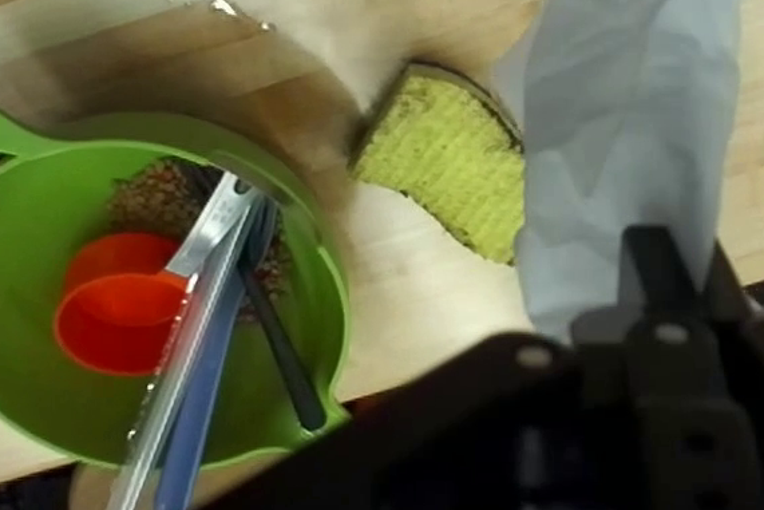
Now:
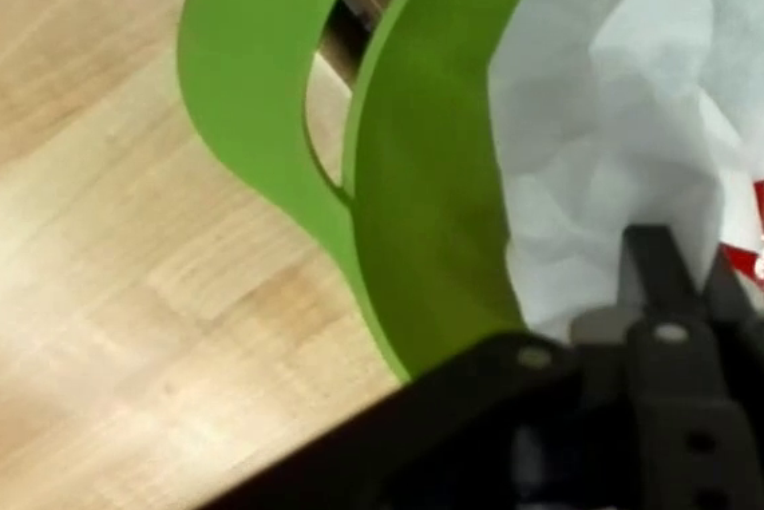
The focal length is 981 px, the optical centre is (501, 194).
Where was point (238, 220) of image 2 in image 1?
out of view
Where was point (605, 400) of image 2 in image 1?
on the gripper
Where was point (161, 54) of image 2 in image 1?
out of view
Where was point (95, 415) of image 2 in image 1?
out of view
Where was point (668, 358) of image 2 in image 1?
on the gripper
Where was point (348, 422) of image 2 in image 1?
on the gripper
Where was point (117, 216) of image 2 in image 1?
out of view
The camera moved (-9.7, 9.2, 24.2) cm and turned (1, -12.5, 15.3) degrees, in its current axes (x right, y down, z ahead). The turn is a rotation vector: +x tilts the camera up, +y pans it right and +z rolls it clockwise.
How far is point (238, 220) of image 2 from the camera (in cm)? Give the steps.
Match in image 1: out of view, so can't triangulate
Depth by eye ≈ 33.2 cm
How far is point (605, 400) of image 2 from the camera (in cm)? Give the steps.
Match in image 1: it moves with the camera, so can't triangulate
Depth by eye ≈ 12.2 cm
